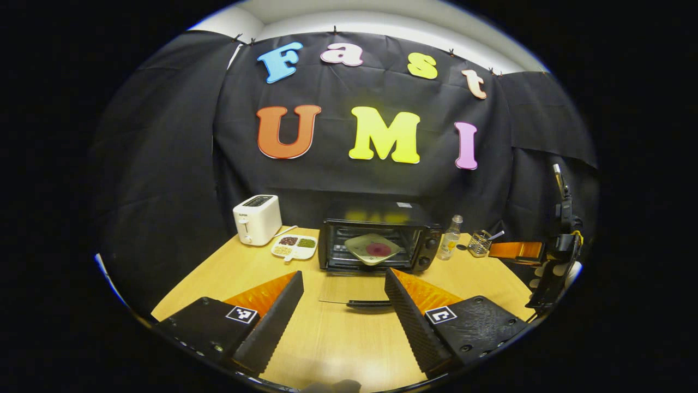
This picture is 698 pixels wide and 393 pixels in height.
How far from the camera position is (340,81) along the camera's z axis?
65.0 centimetres

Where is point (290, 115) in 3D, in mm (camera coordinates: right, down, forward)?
(-258, -441, 671)

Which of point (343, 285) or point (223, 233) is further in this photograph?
point (223, 233)

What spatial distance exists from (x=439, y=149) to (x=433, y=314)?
33.06 inches

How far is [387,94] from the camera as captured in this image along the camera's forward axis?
671 mm

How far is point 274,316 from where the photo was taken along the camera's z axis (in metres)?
0.075

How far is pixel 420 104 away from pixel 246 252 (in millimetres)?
1021

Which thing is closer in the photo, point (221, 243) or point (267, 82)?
point (267, 82)

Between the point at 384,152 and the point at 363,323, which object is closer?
the point at 363,323

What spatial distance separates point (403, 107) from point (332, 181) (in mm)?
533

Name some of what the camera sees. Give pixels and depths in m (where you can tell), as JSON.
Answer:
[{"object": "pale plate", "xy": [374, 249], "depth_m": 0.488}, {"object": "white toaster", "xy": [257, 219], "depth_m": 0.504}, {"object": "clear bottle", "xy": [450, 239]}, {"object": "small wire holder", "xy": [480, 243]}, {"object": "tabletop", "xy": [338, 344]}]

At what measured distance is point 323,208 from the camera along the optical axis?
2.518 feet

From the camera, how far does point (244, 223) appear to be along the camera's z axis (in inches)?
19.17

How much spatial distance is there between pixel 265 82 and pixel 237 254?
867 millimetres

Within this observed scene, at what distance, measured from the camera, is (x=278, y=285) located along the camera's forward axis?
0.365 feet

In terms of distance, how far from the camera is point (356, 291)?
387 millimetres

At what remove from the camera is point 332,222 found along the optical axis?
0.403 m

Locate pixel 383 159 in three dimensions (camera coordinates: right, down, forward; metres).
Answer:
(0.158, -0.204, 0.742)
